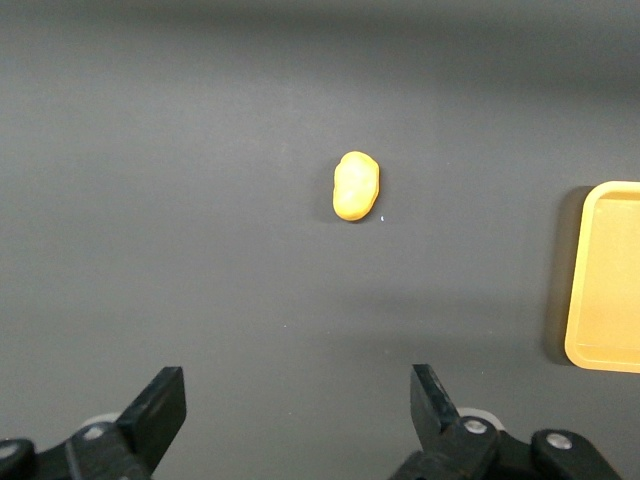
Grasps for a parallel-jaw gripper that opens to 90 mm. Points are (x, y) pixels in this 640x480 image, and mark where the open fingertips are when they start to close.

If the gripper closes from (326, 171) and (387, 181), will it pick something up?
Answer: Yes

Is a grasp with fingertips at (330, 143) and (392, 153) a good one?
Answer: No

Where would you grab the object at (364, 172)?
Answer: [[327, 187], [384, 187]]

